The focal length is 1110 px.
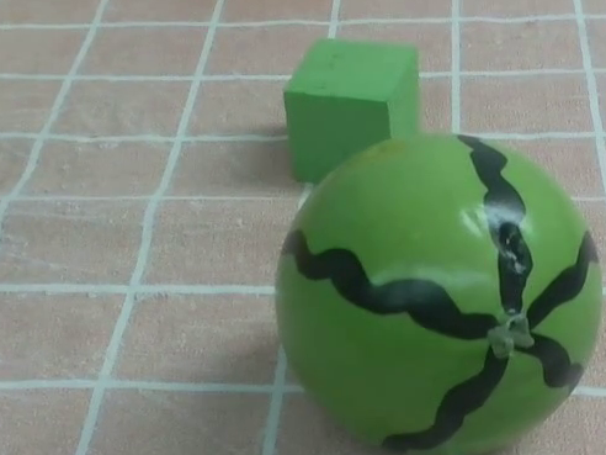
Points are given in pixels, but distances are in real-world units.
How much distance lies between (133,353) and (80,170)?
94 mm

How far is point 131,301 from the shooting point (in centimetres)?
32.8

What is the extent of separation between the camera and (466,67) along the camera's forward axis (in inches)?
16.35

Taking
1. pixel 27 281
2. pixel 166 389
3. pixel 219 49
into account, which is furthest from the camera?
pixel 219 49

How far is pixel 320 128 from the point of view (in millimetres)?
352

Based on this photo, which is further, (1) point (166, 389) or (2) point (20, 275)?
(2) point (20, 275)

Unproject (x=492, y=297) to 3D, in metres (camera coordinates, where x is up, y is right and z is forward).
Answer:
(-0.014, 0.038, 0.223)

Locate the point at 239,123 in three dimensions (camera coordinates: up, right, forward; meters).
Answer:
(0.036, -0.022, 0.397)

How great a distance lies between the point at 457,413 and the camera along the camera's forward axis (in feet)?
0.767

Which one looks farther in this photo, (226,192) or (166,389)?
(226,192)

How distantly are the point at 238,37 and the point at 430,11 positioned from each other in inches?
3.02

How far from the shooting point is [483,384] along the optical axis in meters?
0.228

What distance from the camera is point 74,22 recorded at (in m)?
0.465

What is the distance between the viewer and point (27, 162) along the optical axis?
0.389 metres

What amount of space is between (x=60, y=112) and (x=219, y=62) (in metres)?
0.063

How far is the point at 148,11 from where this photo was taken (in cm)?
46.8

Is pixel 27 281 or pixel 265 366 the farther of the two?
pixel 27 281

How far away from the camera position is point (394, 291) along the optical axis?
8.87 inches

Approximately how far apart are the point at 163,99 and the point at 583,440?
21.1 centimetres

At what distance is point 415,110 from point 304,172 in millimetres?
42

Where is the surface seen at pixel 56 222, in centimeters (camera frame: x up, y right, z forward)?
(0.1, -7.8, 36.1)

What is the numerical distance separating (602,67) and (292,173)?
0.409 ft

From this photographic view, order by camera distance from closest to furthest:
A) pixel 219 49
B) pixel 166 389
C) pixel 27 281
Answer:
pixel 166 389
pixel 27 281
pixel 219 49
